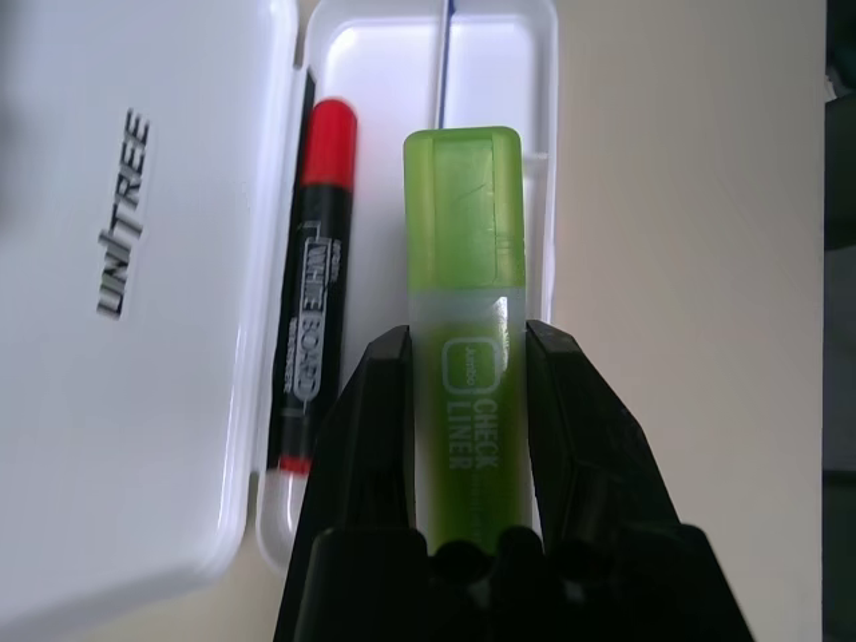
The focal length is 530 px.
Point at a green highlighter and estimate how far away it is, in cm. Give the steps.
Position in the image: (462, 173)
Edges: (412, 342), (523, 339)
Size in the image = √((523 − 412)² + (342 − 339)²) = 111 px
True size ≈ 2.3 cm
Distance from the camera = focal length × true size / size in the image = 530 × 2.3 / 111 = 11.0 cm
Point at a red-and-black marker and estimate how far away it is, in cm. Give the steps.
Position in the image: (308, 360)
Edges: (299, 472), (326, 101)
Size in the image = √((326 − 299)² + (472 − 101)²) = 372 px
True size ≈ 12.2 cm
Distance from the camera = focal length × true size / size in the image = 530 × 12.2 / 372 = 17.4 cm
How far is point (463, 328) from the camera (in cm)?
10.9
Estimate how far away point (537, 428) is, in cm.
10.3
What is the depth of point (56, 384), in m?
0.120
